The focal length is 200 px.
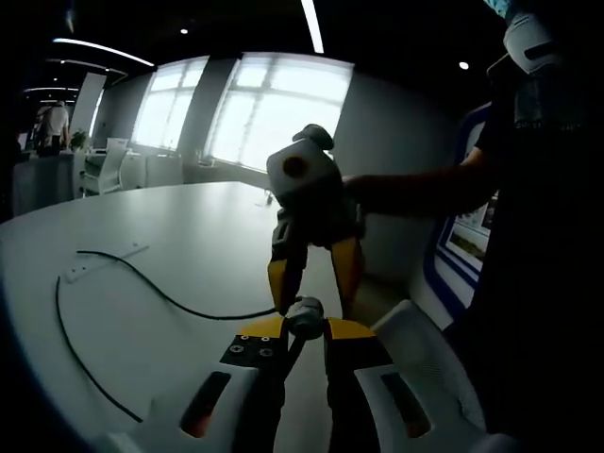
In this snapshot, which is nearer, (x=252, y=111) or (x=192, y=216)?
(x=192, y=216)

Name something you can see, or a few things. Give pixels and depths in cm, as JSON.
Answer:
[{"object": "gland", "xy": [304, 316], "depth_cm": 10.5}]

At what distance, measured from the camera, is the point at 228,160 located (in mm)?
2592

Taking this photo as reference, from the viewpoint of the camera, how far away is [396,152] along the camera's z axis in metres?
2.018

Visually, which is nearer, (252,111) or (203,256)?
(203,256)

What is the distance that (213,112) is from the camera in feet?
7.943

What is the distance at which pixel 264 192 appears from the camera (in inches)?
73.79

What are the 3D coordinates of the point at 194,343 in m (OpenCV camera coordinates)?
(-0.189, 0.198, 0.260)

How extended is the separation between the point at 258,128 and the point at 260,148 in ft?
0.957

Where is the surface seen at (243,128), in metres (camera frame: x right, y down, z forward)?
(-0.862, -1.396, 2.451)

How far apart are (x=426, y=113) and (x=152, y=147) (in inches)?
177.45

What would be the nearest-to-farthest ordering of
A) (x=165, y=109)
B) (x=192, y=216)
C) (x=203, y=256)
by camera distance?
(x=203, y=256) < (x=192, y=216) < (x=165, y=109)

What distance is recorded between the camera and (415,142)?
192.5 cm

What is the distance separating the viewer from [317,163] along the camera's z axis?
0.650ft

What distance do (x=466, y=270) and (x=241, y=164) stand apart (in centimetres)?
285.6

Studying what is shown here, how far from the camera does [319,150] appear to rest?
0.201 m

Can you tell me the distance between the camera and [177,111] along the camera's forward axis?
2.569m

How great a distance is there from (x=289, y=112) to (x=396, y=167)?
151.4cm
